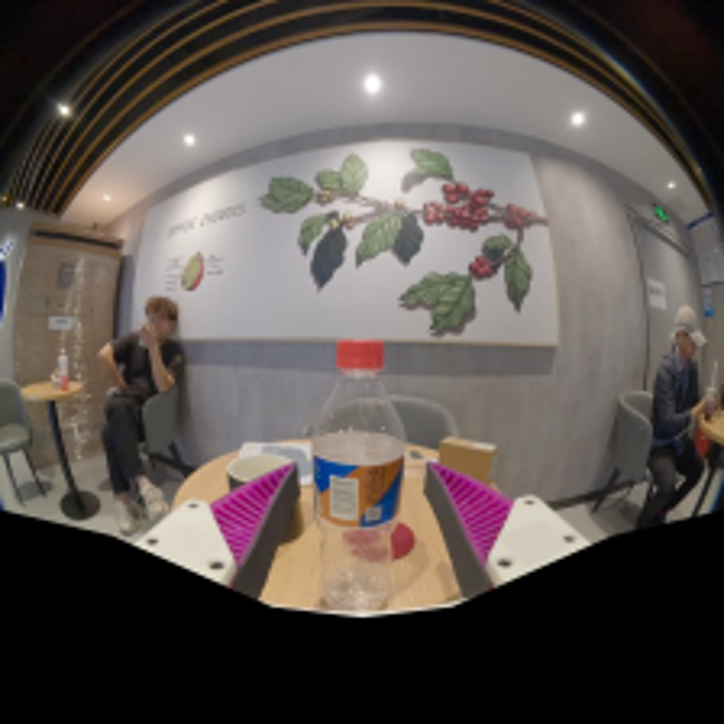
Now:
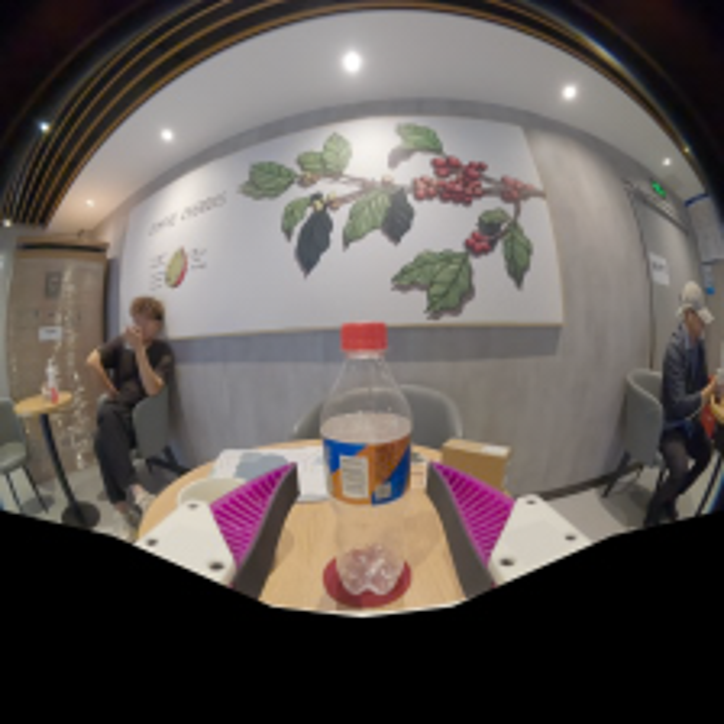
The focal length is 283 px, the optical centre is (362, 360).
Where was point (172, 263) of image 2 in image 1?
[189, 267]
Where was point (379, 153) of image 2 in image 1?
[393, 176]
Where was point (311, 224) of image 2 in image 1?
[327, 241]
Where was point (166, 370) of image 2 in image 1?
[177, 369]
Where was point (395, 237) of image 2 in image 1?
[405, 258]
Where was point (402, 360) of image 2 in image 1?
[405, 373]
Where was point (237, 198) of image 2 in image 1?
[256, 210]
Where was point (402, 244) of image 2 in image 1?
[411, 265]
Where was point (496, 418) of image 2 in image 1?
[490, 432]
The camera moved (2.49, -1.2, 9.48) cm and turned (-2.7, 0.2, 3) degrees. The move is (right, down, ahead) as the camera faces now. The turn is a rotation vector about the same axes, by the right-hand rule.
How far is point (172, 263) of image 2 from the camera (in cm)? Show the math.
Match in image 1: (189, 267)
Lens distortion: too large to triangulate
Depth ~ 149.1 cm
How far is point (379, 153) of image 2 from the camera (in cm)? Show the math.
Match in image 1: (393, 176)
Lens distortion: too large to triangulate
Depth ~ 116.6 cm
